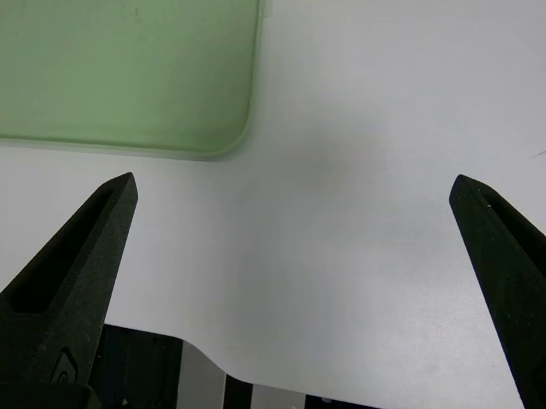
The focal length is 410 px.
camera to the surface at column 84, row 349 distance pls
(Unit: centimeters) 8.3 cm.
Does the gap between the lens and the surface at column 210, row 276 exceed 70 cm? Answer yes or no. No.
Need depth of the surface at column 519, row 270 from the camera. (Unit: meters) 0.088 m.
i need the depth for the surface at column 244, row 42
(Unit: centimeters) 31.7 cm.
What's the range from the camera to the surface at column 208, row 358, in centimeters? 33.0 cm.
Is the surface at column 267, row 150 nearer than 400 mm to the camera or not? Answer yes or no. Yes.
